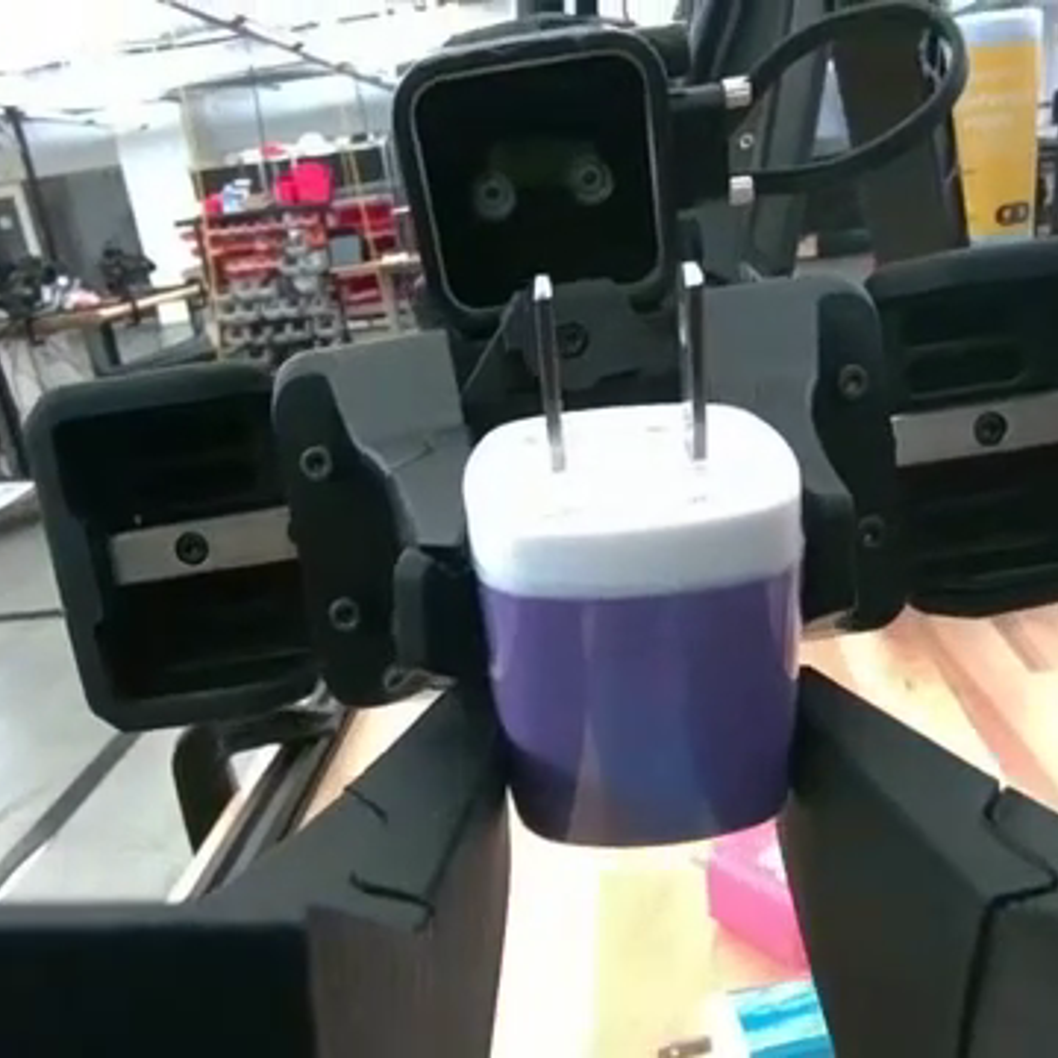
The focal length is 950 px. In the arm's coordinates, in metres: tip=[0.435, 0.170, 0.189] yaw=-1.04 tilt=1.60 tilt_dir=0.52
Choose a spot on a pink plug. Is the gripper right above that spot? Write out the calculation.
Pink plug: pixel (750, 906)
Going straight down, the gripper lands: below the picture
Offset right in the picture ≈ 0.029 m
Offset up in the picture ≈ 0.172 m
Picture right, in the arm's axes = (cos(yaw), sin(yaw)) = (cos(-1.04), sin(-1.04)) = (0.506, -0.862)
Picture up, in the arm's axes = (-sin(yaw), cos(yaw)) = (0.862, 0.506)
Move = offset right × picture right + offset up × picture up = 0.029 × (0.506, -0.862) + 0.172 × (0.862, 0.506) = (0.163, 0.062) m
Target = tip + move = (0.435, 0.170) + (0.163, 0.062) = (0.598, 0.232) m
Distance to move = √(0.163² + 0.062²) = 0.174 m
Lined up (within 0.02 m)? 0.174 ≥ 0.02, so no
